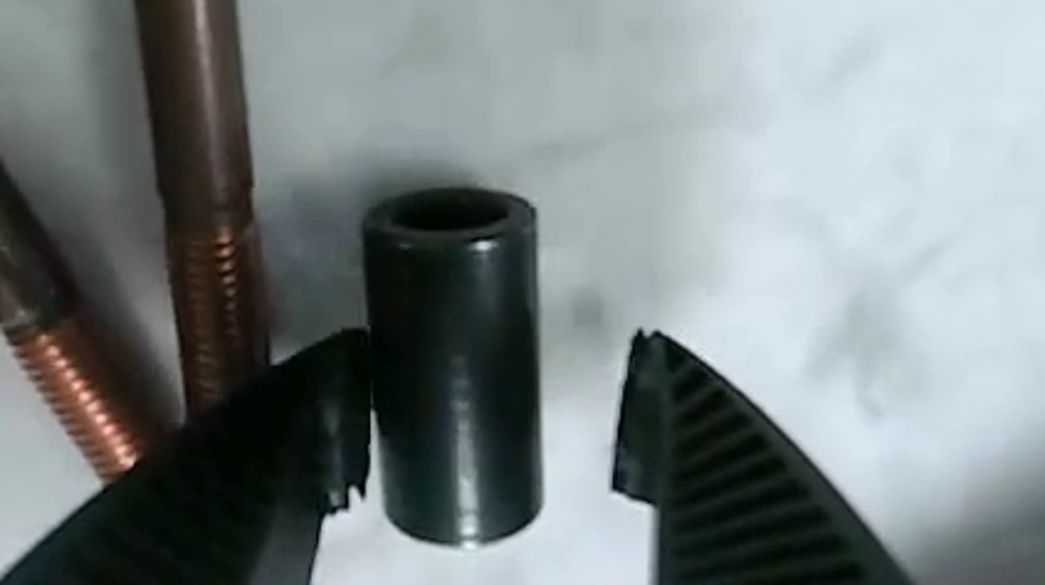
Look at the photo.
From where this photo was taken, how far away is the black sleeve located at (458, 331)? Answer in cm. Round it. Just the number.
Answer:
11
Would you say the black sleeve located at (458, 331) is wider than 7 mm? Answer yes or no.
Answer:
Yes.
